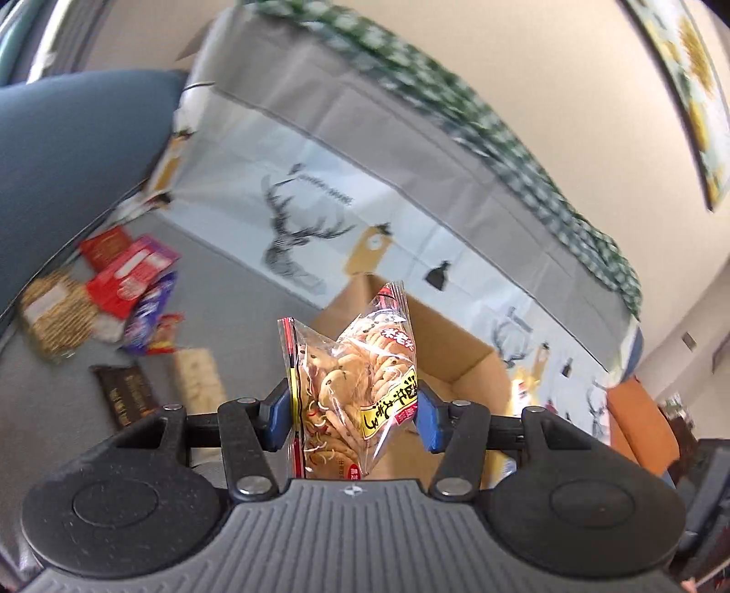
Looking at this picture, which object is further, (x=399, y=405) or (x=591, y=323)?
(x=591, y=323)

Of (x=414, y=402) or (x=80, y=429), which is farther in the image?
(x=80, y=429)

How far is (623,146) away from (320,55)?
0.994m

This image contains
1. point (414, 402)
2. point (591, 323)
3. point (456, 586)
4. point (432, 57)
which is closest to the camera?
point (456, 586)

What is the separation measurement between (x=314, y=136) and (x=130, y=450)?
60.3cm

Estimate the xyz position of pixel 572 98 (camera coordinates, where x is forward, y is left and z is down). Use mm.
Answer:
(689, -625, -594)

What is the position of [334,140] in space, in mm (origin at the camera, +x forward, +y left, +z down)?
(572, 38, -303)

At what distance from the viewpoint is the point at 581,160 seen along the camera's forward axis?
795mm

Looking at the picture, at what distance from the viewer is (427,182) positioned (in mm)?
644

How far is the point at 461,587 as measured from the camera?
0.035 m

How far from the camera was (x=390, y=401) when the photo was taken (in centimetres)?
13.7

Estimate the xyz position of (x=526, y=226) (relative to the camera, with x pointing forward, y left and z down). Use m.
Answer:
(0.740, -0.418, -0.194)

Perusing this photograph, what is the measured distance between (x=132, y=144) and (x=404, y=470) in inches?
20.32

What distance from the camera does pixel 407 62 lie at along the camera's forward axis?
50.4 centimetres

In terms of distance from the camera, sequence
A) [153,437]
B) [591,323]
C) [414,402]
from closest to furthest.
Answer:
[153,437]
[414,402]
[591,323]

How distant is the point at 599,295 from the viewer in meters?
0.919

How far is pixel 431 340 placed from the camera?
0.503 m

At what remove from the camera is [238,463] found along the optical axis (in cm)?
6.7

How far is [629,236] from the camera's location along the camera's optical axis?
96.0cm

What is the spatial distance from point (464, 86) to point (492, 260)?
43.9 cm

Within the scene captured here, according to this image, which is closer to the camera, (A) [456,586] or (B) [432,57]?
(A) [456,586]

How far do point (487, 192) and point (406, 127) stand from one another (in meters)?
0.234

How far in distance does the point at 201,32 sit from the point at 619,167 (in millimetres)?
1238
